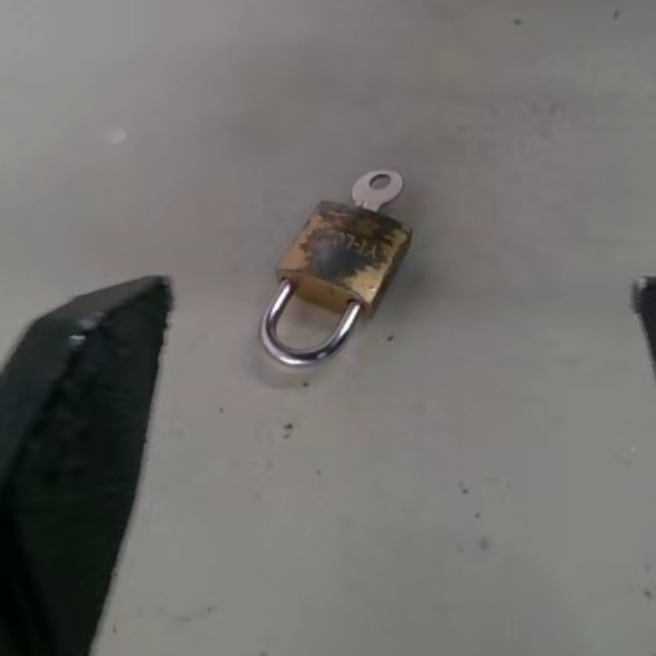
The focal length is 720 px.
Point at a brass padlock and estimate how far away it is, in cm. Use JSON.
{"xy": [342, 262], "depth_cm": 15.8}
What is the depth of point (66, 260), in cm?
17.1
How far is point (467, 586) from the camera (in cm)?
12.1
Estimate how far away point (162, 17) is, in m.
0.232
